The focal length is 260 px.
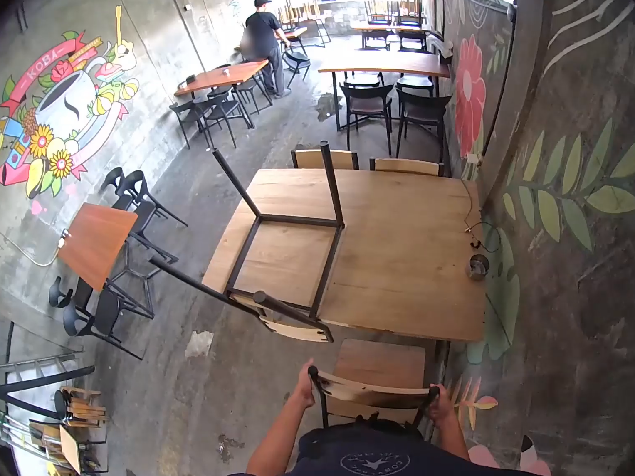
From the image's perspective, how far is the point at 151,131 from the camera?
2.66m

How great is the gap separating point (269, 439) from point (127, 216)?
1863 mm

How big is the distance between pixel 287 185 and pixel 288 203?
136mm

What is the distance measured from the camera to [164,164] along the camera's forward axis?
3068 mm

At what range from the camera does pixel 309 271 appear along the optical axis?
2.971 ft

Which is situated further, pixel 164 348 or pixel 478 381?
pixel 164 348

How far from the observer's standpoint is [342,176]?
1140 millimetres

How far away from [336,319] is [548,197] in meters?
0.77

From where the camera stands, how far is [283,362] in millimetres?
1496

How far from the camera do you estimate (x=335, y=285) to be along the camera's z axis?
0.87 m

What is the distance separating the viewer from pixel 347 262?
90.3 cm

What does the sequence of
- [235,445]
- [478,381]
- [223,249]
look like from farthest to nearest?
[235,445] → [223,249] → [478,381]

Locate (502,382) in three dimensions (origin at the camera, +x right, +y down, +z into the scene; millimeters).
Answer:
(577, 451, 547)

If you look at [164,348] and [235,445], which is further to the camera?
[164,348]

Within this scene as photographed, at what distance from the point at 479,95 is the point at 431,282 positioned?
114.5 centimetres

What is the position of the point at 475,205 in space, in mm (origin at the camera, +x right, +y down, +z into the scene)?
(641, -138, 890)

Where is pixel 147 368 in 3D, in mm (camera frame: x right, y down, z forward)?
(-1411, 1044, 1545)

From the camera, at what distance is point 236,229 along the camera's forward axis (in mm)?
1102

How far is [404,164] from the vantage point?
1.12 metres

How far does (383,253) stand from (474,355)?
615 millimetres

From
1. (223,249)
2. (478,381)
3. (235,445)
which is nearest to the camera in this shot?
(478,381)

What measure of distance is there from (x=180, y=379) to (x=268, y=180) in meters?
1.58
